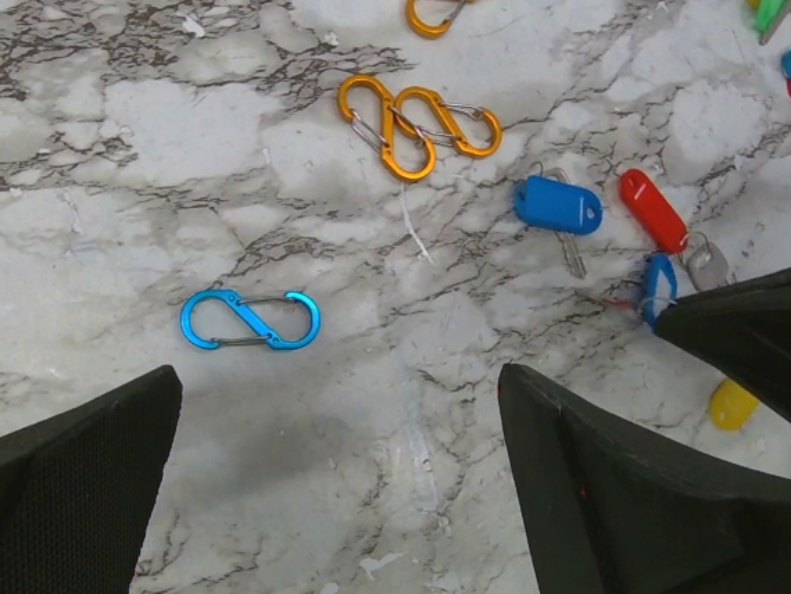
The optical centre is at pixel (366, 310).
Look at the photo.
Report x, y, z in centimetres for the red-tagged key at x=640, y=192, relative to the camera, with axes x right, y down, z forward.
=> (13.3, -5.7, 26.1)
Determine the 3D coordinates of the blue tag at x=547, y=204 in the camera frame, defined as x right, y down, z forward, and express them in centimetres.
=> (8.2, -4.7, 24.4)
